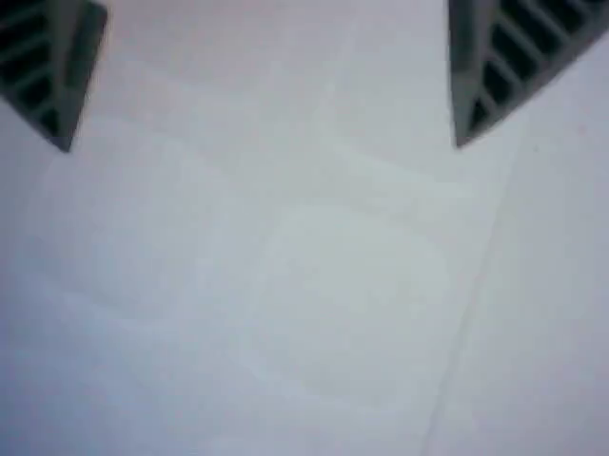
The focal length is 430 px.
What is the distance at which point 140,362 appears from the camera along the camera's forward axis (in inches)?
10.37

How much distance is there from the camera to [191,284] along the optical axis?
26.1 cm

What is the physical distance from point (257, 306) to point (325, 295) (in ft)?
0.138

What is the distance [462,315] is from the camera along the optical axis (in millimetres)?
261

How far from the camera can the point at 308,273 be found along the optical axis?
260 mm

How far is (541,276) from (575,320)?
0.034 meters

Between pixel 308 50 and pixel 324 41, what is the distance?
11mm

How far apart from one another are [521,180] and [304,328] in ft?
0.518

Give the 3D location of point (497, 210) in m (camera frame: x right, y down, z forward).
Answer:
(0.115, -0.011, 0.258)

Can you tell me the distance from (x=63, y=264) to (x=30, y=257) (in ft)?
0.065

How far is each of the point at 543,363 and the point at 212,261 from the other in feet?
0.690

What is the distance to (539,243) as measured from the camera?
25.9 cm

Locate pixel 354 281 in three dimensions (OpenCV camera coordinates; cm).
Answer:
(3.1, 3.2, 26.1)

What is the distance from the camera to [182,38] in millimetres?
253

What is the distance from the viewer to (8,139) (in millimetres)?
256

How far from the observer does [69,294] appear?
0.261 meters

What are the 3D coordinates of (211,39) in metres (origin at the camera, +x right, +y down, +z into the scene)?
(-0.054, -0.111, 0.253)

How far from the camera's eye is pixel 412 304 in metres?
0.261
